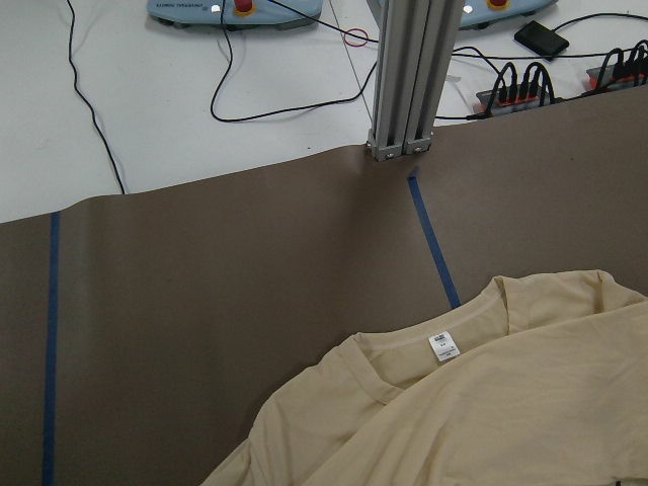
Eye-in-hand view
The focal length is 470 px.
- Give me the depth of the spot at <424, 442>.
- 0.408 m
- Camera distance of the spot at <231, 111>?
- 0.718 m
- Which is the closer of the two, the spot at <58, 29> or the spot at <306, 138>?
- the spot at <306, 138>
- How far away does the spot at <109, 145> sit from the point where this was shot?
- 0.699 m
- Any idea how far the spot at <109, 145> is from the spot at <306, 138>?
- 0.294 m
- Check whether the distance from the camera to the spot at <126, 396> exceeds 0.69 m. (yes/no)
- no
